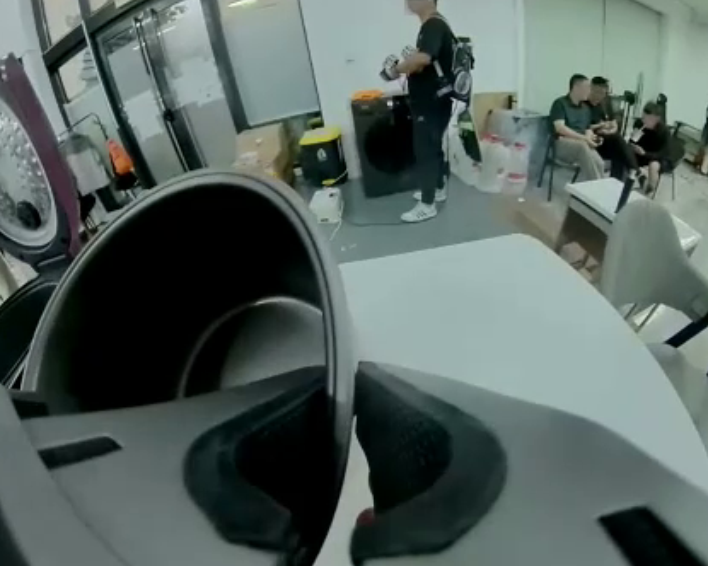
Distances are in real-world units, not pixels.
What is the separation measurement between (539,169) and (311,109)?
2.673 m

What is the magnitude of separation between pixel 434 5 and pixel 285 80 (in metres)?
1.800

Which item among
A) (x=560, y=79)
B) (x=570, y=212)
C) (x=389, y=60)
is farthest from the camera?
(x=560, y=79)

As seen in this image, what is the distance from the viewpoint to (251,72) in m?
2.083

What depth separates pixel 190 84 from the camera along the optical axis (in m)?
2.044

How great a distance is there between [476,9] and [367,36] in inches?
47.74

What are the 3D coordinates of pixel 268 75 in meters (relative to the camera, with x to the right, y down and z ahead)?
(-0.937, -2.189, 2.133)

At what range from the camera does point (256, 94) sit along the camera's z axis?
7.420ft

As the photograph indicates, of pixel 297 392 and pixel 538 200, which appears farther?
pixel 538 200

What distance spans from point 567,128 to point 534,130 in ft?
1.129

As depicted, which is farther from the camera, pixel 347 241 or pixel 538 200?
pixel 538 200

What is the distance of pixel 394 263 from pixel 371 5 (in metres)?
2.774

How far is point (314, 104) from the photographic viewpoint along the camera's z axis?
242.5 centimetres

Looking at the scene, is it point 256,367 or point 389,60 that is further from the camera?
point 389,60

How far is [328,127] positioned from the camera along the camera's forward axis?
2411 millimetres

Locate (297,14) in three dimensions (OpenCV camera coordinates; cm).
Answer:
(-58.4, -266.5, 170.6)

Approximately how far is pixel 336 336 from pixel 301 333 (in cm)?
10.4

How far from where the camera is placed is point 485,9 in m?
1.536

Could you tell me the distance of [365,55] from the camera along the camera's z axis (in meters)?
1.915

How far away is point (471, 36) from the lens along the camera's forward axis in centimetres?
175.1

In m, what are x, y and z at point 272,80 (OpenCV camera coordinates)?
(-0.905, -2.150, 2.178)

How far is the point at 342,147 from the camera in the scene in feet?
7.774

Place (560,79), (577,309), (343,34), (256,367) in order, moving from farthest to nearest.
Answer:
1. (560,79)
2. (343,34)
3. (577,309)
4. (256,367)
